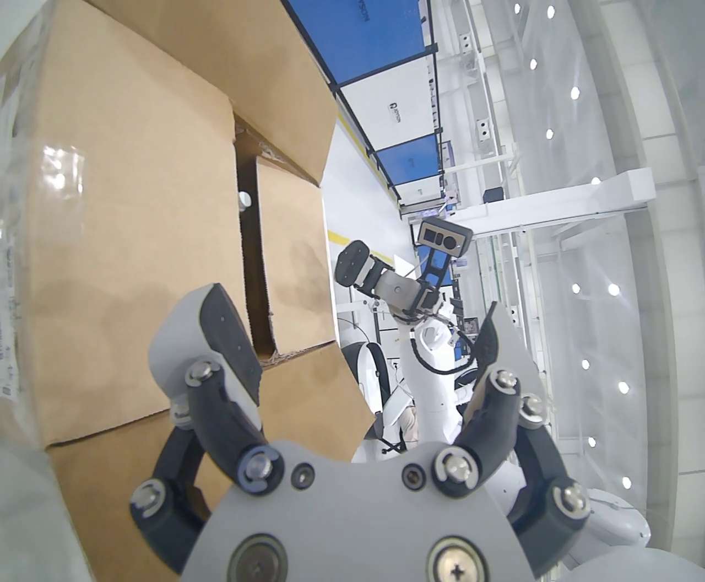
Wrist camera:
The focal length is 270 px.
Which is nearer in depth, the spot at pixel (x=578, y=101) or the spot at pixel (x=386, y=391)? The spot at pixel (x=386, y=391)
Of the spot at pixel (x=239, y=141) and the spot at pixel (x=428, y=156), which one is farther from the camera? The spot at pixel (x=428, y=156)
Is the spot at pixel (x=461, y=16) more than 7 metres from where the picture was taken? No
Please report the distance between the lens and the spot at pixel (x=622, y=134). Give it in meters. About 3.68 metres
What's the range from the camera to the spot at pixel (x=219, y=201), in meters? About 0.20 metres
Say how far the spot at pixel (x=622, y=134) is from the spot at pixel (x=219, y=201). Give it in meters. About 5.94 metres
